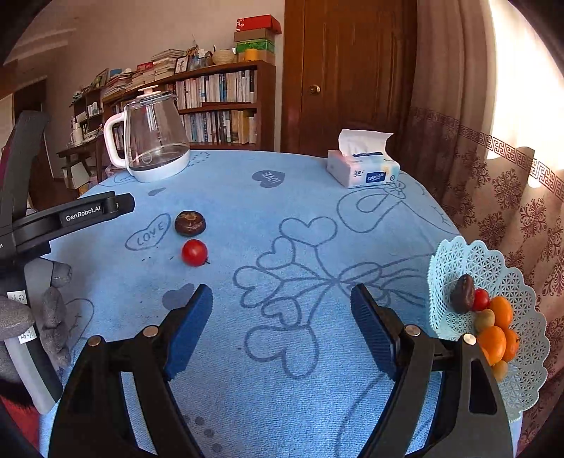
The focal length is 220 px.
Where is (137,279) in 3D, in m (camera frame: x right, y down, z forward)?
(-0.161, 0.056, 0.203)

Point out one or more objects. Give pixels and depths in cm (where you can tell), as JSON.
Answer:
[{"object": "tissue pack", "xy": [363, 171], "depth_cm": 36.3}, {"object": "red cherry tomato", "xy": [194, 253], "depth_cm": 21.5}, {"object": "light blue lattice basket", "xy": [494, 268]}]

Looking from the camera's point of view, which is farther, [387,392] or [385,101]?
[385,101]

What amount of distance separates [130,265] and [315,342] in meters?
0.227

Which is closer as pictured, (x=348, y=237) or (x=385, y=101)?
(x=348, y=237)

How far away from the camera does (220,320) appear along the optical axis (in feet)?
0.582

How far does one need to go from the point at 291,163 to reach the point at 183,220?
285mm

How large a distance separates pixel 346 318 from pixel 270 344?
72 millimetres

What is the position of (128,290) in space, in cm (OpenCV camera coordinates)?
(-16.7, 6.6, 19.1)

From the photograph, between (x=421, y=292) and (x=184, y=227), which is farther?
(x=184, y=227)

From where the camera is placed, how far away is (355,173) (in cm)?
36.1

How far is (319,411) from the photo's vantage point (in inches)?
4.50

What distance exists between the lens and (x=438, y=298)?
172 millimetres

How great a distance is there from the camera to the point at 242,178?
39.6 centimetres

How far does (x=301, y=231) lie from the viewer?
27.5 centimetres

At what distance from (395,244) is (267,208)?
187mm

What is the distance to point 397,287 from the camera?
20.5 cm

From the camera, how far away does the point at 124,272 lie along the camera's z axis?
208mm
